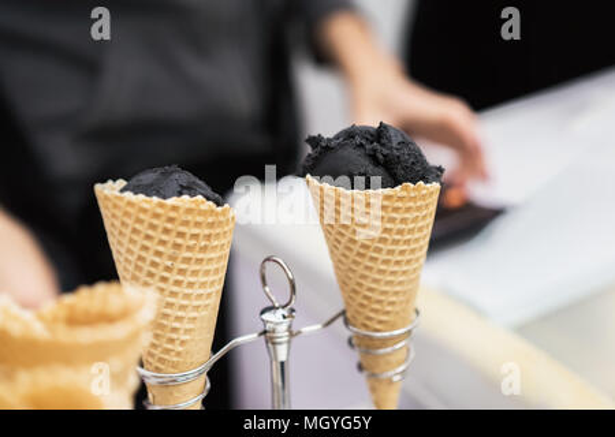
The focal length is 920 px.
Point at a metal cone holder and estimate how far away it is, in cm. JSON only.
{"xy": [282, 344], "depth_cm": 39.8}
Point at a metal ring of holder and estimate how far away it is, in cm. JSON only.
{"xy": [386, 350], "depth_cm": 41.6}
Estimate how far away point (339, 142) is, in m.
0.36
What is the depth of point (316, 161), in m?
0.37
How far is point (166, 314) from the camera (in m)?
0.37
